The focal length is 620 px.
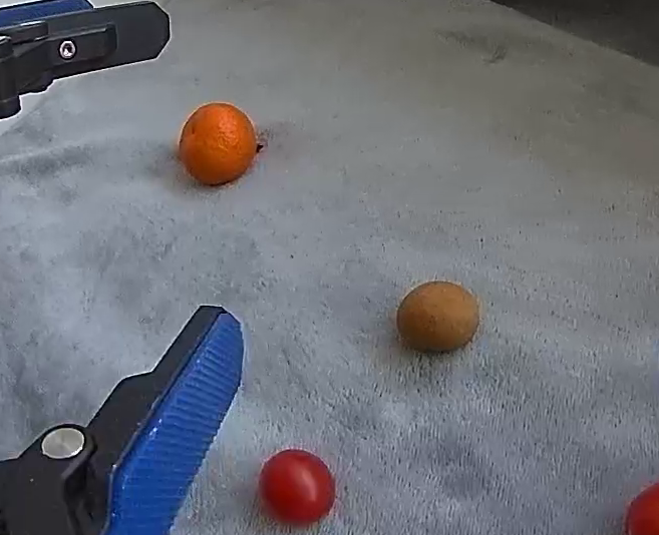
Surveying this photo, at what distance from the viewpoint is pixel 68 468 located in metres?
0.078

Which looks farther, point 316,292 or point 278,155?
point 278,155

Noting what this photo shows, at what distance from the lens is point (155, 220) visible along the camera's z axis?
0.278m

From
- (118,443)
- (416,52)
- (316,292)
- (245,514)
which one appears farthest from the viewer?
(416,52)

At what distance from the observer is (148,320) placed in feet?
0.814

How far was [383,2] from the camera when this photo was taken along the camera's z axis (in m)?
0.331

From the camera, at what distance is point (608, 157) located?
23.4cm

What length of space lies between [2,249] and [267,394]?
0.560 feet

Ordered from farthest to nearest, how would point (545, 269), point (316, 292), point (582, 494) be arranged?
point (316, 292) > point (545, 269) > point (582, 494)

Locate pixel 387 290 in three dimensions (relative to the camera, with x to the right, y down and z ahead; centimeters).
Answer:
(2.1, 0.8, 23.0)

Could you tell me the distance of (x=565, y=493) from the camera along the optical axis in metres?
0.172

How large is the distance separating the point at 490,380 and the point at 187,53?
0.859 ft

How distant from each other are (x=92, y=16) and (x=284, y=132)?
0.447 feet

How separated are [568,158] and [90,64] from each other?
0.187 m

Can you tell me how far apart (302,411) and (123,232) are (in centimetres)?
12.6

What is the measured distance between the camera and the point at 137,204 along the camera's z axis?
286mm

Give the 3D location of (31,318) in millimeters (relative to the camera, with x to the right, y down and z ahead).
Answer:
(-137, 28, 260)

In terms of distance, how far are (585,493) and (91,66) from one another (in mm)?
195

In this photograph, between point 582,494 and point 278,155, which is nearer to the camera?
point 582,494

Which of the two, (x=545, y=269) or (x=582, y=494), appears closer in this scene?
(x=582, y=494)

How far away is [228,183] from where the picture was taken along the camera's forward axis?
280 mm

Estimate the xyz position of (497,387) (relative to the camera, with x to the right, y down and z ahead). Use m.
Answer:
(0.054, 0.041, 0.198)

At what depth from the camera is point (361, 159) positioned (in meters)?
0.268
